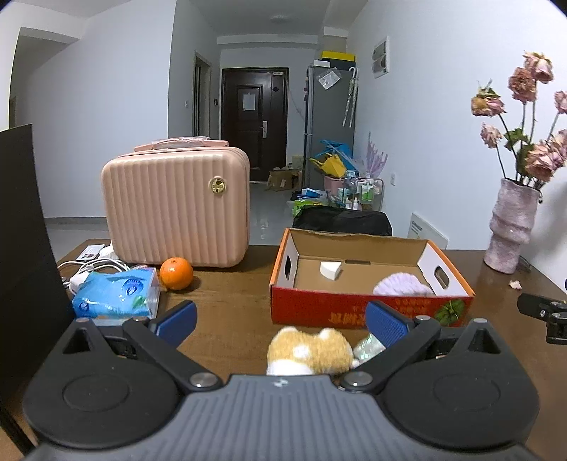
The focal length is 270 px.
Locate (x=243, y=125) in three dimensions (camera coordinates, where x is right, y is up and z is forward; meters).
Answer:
(-0.690, 2.005, 4.408)

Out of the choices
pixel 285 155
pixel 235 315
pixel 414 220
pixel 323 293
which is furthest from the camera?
pixel 285 155

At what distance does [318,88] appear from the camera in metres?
2.614

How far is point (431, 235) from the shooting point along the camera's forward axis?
4.168 ft

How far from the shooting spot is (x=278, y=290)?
0.364 metres

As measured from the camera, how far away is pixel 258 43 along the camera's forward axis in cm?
361.5

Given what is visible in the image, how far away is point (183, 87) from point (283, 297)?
3041 millimetres

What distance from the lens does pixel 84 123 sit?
218.1cm

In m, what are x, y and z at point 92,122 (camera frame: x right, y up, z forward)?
(-2.122, 1.284, 2.193)

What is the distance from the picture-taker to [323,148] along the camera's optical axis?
281.8 centimetres

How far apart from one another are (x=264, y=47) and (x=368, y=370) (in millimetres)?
4987

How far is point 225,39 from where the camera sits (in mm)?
3476

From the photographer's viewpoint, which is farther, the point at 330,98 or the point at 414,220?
the point at 330,98

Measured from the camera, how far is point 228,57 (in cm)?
381.8

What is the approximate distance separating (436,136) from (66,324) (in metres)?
1.639

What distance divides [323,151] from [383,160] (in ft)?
3.158

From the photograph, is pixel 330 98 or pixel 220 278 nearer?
pixel 220 278
